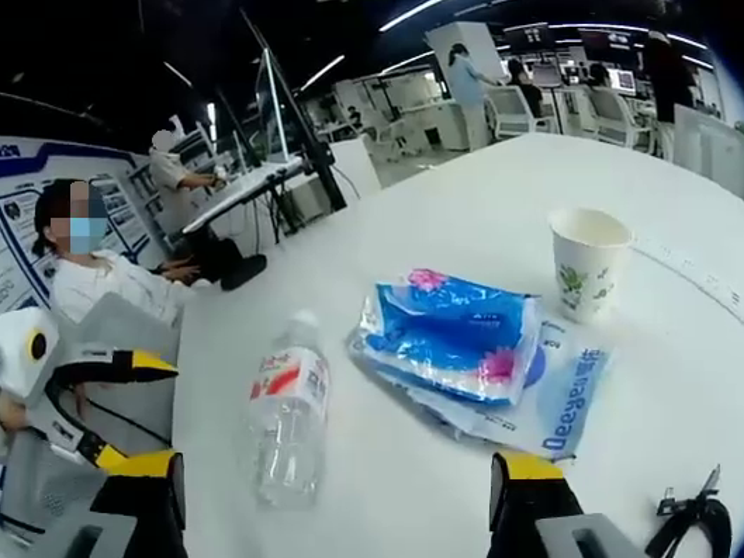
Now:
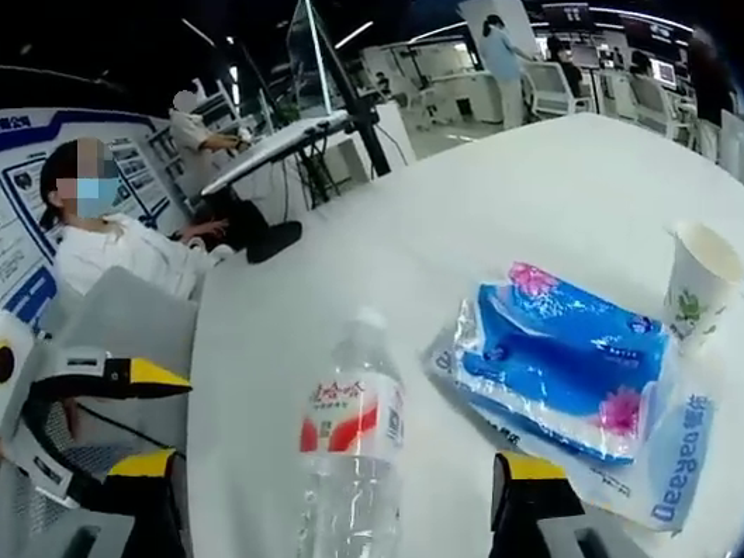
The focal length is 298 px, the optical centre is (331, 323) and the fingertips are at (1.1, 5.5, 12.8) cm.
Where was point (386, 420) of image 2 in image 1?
[306, 376]
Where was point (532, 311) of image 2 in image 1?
[424, 301]
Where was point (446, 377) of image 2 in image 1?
[360, 355]
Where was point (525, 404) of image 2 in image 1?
[414, 365]
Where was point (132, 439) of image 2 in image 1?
[128, 426]
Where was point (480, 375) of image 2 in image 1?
[382, 350]
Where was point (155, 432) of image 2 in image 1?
[145, 420]
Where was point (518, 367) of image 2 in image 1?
[410, 340]
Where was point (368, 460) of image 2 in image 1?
[293, 399]
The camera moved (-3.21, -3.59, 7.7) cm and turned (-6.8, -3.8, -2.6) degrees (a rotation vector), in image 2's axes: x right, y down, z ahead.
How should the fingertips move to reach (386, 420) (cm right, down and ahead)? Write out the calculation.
Match in image 1: (306, 376)
Lens distortion: small
Without the rotation = (306, 376) rotated by (6.8, 3.8, 2.6) degrees = (325, 339)
Disparity in y = 339 - 420 = -81 px
Pixels from centre = 339 - 323 = 16 px
Depth = (focal length * move down - pixels from centre * move ahead) / disparity = (298 * (-3.59) - 16 * 7.7) / (-81) = (-1069.82 - 123.2) / (-81) = -1193.02 / (-81) = 14.7 cm
Right of the camera: about 2.8 cm
Down from the camera: about 5.1 cm
From the fingertips = (right, down, depth) - fingertips = (2.8, 5.1, 14.7) - (1.1, 5.5, 12.8) = (1.7, -0.4, 1.9) cm
Between the fingers? no
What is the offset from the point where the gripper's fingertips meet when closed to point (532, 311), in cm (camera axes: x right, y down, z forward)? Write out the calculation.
Match in image 1: (424, 301)
Lens distortion: too large to triangulate
Depth: about 15.5 cm
Right of the camera: about 12.5 cm
Down from the camera: about -0.8 cm
From the fingertips = (right, down, depth) - fingertips = (12.5, -0.8, 15.5) - (1.1, 5.5, 12.8) = (11.4, -6.3, 2.7) cm
Between the fingers? no
